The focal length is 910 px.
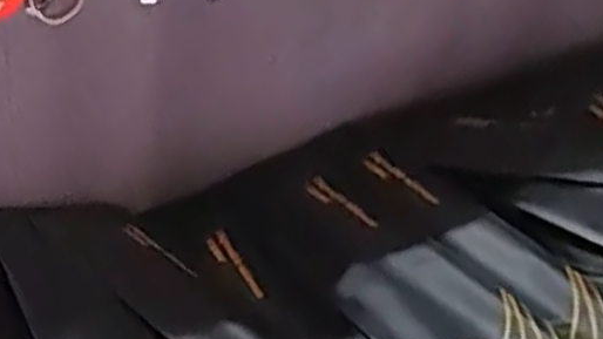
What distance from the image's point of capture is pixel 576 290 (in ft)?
1.750

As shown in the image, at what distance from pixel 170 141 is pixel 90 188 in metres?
0.066

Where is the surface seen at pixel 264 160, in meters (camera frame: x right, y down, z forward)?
(-0.029, -0.007, 0.682)

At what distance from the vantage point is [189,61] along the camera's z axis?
1.990ft

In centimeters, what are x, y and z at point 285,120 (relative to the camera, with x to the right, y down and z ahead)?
(-1.3, -3.7, 67.6)

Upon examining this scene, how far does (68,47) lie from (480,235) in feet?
0.929

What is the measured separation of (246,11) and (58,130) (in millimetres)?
149

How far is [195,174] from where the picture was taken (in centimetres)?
67.3

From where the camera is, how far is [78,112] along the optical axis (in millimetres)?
588

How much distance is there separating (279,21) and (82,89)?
142mm

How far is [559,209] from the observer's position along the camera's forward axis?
0.579 meters

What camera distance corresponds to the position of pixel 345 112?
68.9 cm

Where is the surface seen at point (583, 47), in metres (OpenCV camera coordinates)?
(0.222, -0.097, 0.758)

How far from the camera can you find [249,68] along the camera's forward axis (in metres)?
0.633

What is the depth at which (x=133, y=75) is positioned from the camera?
59.0cm

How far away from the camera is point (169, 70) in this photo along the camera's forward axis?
0.602m
